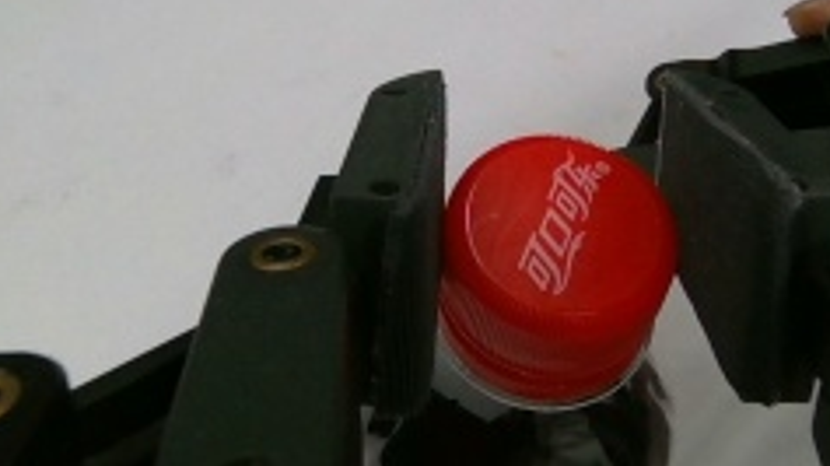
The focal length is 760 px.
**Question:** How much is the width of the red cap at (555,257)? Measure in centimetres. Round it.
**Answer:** Approx. 3 cm

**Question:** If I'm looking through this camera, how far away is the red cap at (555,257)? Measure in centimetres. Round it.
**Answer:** Approx. 9 cm

